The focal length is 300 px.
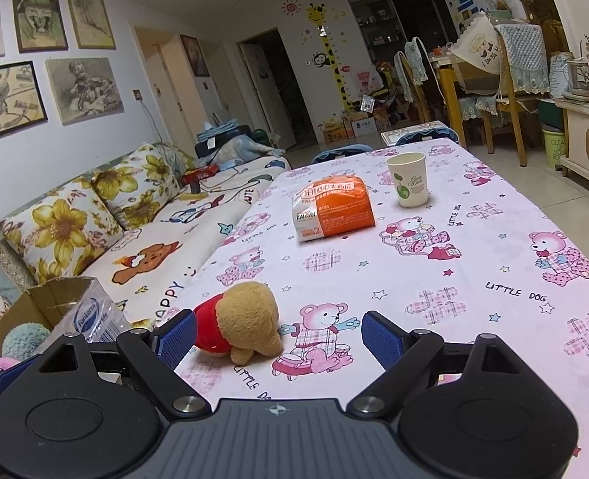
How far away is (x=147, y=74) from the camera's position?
1.64 metres

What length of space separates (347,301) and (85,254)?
882mm

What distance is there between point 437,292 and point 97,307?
0.30 meters

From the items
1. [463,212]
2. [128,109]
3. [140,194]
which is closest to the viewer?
[463,212]

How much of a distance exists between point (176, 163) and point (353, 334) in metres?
1.50

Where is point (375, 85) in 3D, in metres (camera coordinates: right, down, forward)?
(0.893, -1.653, 2.942)

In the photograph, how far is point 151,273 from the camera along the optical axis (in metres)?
0.69

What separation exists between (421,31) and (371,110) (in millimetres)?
1567

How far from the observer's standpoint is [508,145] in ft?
4.87

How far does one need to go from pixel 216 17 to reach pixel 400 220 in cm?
339.1

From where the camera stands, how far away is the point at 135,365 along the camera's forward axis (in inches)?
2.50

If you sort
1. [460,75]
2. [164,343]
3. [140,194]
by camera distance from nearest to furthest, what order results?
[164,343] → [140,194] → [460,75]

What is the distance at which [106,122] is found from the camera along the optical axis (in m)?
1.28

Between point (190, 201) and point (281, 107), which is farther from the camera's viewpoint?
point (281, 107)

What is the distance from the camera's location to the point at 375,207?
1.410 feet

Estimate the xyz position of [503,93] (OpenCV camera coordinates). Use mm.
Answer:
(1037, -715, 1124)

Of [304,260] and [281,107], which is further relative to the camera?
[281,107]

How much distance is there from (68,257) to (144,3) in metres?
2.12

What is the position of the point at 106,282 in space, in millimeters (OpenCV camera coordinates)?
(-509, 118, 718)

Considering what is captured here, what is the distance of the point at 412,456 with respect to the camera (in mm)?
37

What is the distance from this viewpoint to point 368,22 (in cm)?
306.7

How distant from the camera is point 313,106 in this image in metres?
3.24

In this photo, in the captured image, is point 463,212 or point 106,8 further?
point 106,8
